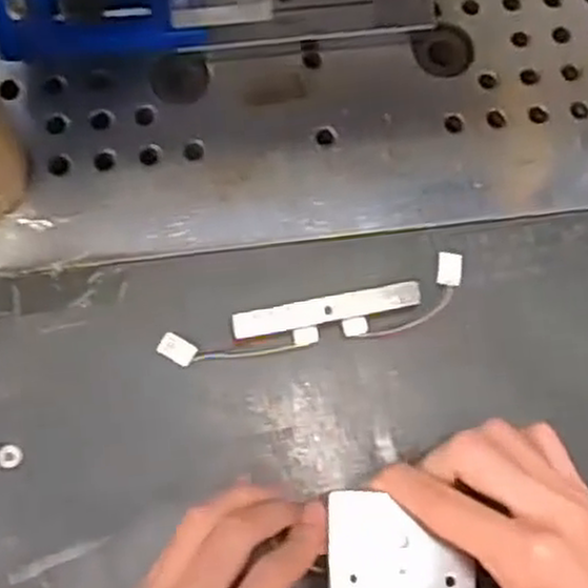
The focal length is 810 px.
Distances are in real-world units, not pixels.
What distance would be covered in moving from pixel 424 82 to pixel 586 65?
9.9 centimetres

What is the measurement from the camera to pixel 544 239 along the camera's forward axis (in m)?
0.454

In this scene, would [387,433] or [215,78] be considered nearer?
[387,433]

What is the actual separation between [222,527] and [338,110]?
0.246 m

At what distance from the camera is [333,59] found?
1.567ft

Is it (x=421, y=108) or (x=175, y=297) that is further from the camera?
(x=421, y=108)

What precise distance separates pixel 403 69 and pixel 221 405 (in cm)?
22.3

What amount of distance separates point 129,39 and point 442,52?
18.2cm

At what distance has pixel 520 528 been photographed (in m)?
0.318

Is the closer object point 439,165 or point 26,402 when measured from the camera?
point 26,402

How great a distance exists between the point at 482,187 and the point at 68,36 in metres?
0.244

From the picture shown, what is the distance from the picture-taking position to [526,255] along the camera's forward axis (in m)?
0.450

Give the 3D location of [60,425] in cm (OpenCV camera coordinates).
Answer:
(-12.0, 6.8, 41.0)

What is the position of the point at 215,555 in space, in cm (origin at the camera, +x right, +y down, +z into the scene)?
(-3.3, 11.1, 33.7)

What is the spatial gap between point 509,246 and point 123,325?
215 mm

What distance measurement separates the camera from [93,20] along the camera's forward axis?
0.442 metres

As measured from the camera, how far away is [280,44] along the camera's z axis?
0.479m

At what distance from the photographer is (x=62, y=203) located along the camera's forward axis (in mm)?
445

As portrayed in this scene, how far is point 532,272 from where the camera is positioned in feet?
1.466

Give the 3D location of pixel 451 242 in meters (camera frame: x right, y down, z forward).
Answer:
(0.087, -0.028, 0.448)

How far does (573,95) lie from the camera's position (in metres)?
0.484
